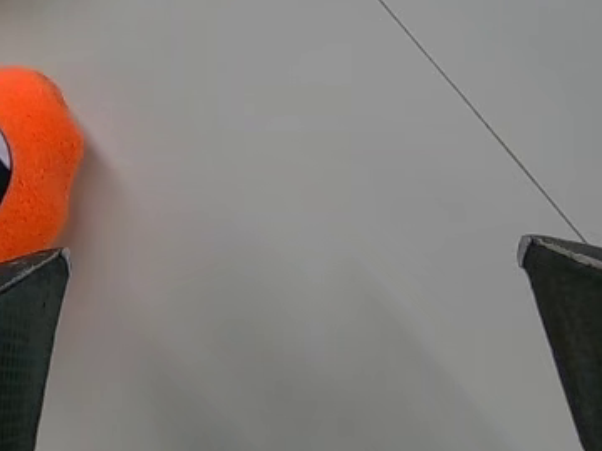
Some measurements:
How much distance separates the camera from the surface at (201, 346)? Measure in millimeters. Digits only.
Answer: 185
distance camera the surface at (96, 264)
Measure in millimeters. Digits only.
Answer: 184
Which is further into the scene, the surface at (462, 162) or the surface at (265, 296)?
Answer: surface at (462, 162)
Measure the straight-line distance from the surface at (96, 264) to the surface at (454, 157). Measure in millimeters. Digits only.
Answer: 130
